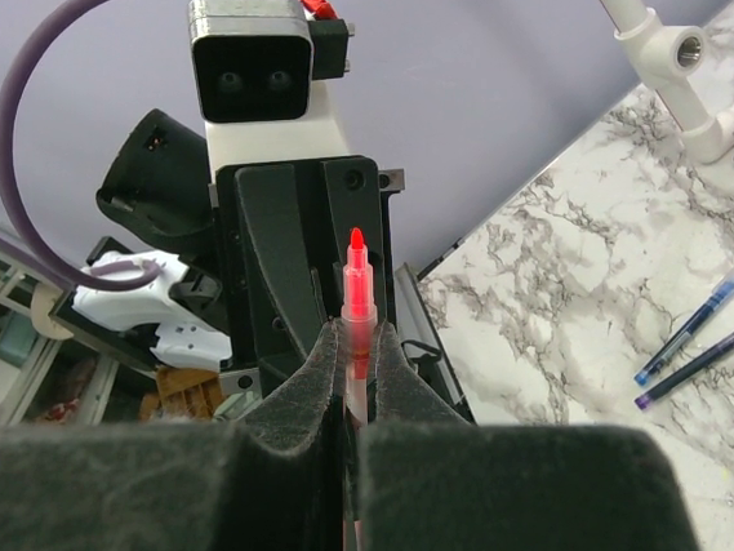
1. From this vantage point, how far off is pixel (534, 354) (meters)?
0.517 meters
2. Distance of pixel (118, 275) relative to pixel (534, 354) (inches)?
15.8 inches
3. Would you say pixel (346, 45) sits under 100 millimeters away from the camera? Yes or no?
No
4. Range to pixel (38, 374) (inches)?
91.1 inches
